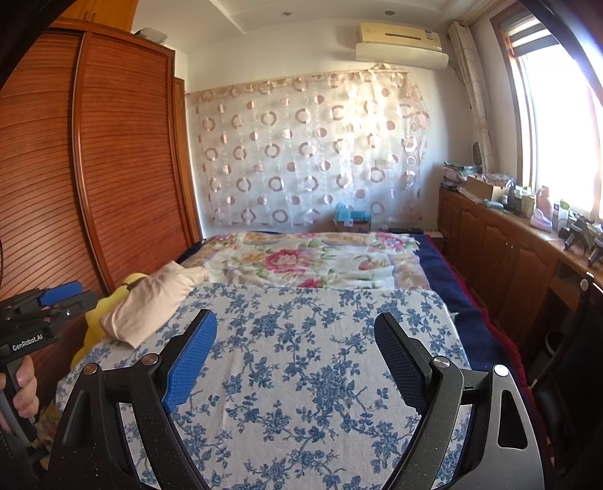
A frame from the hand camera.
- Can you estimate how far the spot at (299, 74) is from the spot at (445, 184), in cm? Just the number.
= 170.1
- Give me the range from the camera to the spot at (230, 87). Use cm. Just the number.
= 180.2
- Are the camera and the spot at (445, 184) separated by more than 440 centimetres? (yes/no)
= no
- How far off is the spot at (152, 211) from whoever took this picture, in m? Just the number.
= 1.080
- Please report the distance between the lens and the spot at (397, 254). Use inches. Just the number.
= 47.6
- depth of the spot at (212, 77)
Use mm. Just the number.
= 1784
